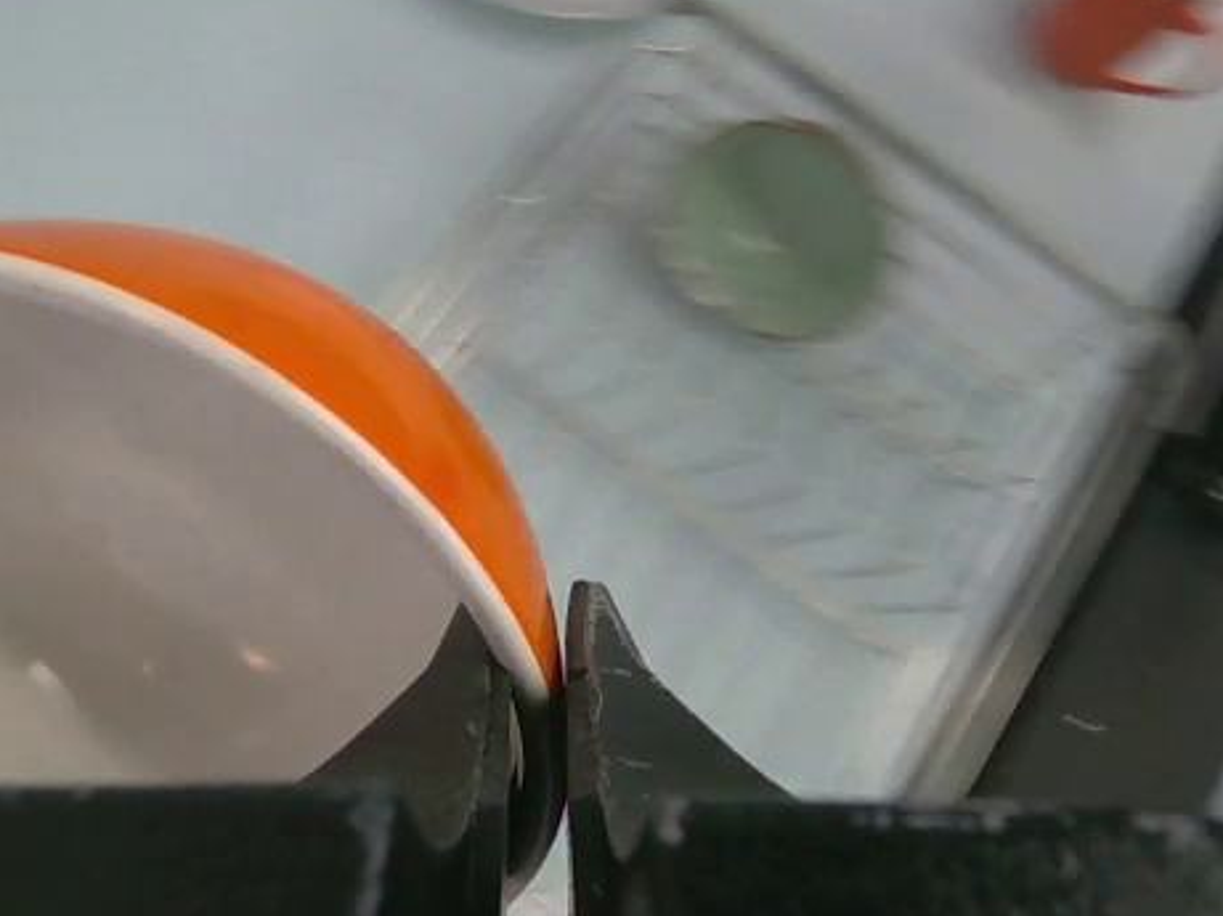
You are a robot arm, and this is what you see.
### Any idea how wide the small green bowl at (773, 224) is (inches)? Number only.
4.6

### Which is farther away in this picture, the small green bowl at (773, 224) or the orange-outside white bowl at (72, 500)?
small green bowl

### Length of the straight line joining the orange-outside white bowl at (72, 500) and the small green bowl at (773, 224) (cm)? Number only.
41.3

